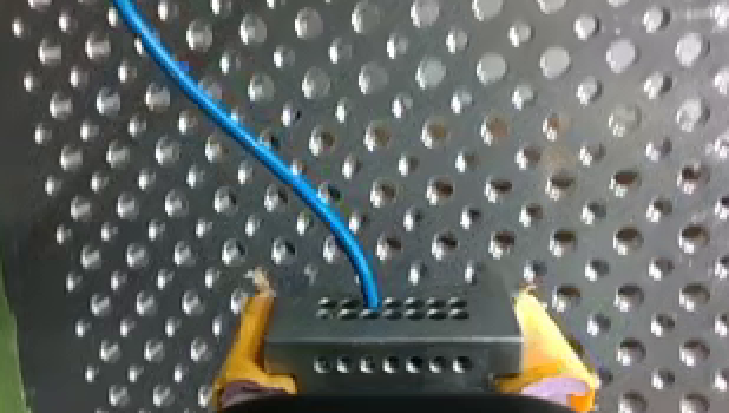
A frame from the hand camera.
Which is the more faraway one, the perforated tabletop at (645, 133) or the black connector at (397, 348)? perforated tabletop
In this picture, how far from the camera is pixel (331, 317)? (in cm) 12
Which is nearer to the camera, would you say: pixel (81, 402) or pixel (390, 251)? pixel (390, 251)
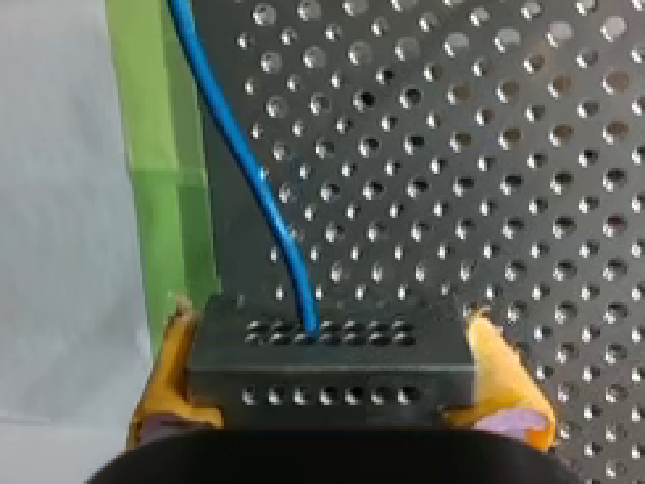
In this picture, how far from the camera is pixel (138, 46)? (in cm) 36
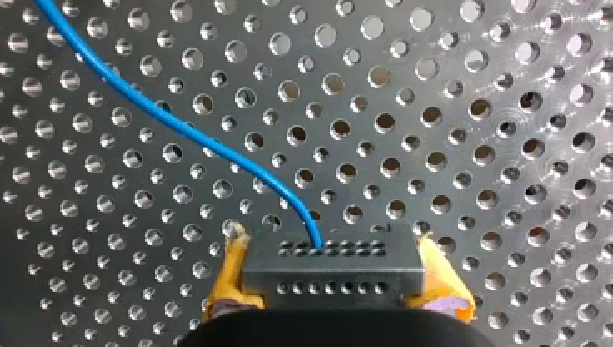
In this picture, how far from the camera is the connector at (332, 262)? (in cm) 12
